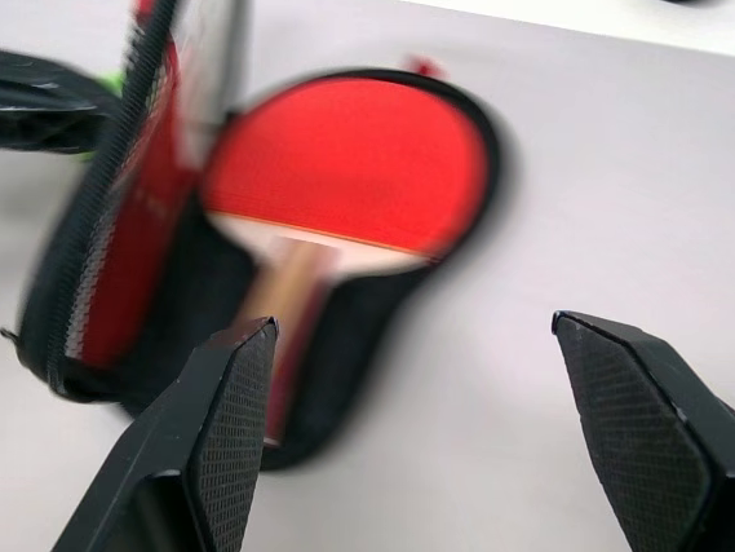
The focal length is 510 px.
distance from camera to the spot at <146, 419> ... 6.7cm
the spot at <268, 339> depth value ... 9.9cm
closer one (the spot at <618, 387>, the spot at <199, 263>) ... the spot at <618, 387>
the spot at <379, 375> depth (from camera) ... 22.9cm
